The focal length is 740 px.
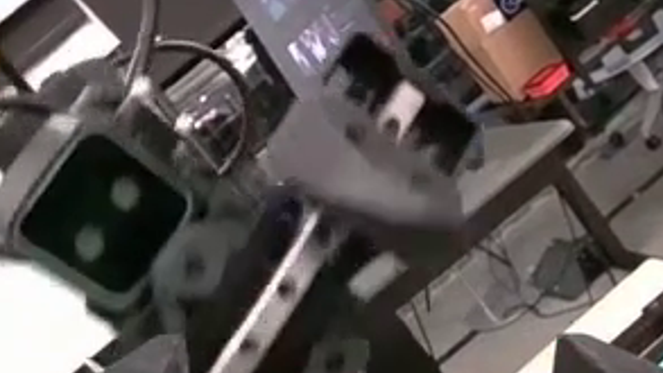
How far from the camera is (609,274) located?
2661mm

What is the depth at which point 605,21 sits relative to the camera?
2197 millimetres

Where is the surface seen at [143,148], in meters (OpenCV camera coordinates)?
(-0.053, -0.011, 0.208)

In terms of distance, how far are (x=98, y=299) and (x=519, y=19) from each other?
2.230m

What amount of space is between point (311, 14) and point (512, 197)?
40.7 cm

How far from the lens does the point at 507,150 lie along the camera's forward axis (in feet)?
3.464

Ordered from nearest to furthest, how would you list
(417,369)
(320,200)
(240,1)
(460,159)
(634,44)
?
(320,200), (460,159), (417,369), (240,1), (634,44)

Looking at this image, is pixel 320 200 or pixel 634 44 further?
pixel 634 44

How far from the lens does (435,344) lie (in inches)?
120.29

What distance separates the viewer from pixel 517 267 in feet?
10.309

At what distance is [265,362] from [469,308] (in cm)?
303.4

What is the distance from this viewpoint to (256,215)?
21.0cm

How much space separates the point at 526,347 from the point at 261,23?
5.661 ft

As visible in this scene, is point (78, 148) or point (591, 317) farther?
point (591, 317)

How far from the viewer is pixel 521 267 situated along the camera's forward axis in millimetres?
3106

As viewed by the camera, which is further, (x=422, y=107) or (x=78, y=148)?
(x=422, y=107)

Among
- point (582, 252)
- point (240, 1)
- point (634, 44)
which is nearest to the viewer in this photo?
point (240, 1)

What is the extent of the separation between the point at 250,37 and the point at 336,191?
11.235 feet

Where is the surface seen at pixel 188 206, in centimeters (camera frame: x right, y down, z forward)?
(-4.1, 0.6, 21.3)

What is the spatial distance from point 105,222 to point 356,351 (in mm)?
83

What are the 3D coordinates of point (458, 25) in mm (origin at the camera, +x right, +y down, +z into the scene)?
(401, -505, 2378)

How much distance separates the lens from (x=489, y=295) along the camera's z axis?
3.125 m

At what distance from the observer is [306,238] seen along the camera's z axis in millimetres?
201
